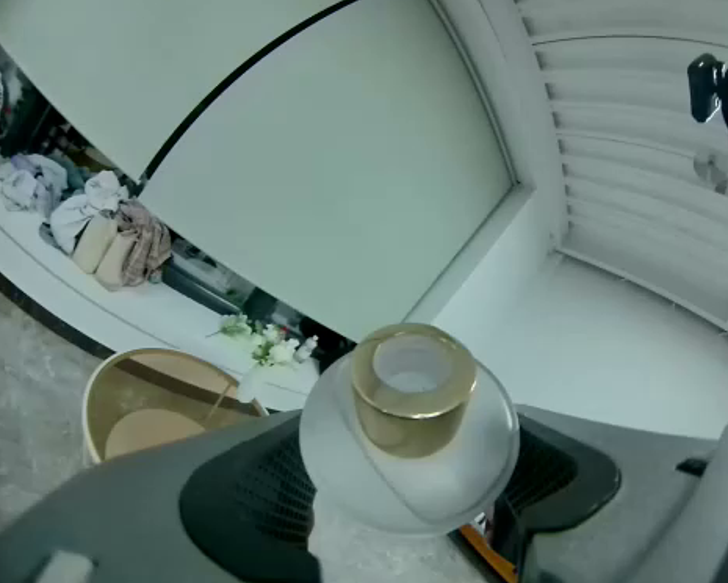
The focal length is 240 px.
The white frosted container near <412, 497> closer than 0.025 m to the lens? no
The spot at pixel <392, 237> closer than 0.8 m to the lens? no
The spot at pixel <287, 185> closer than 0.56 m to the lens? no
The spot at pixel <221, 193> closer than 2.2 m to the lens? yes
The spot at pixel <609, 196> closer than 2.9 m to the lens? yes
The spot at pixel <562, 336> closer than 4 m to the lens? yes
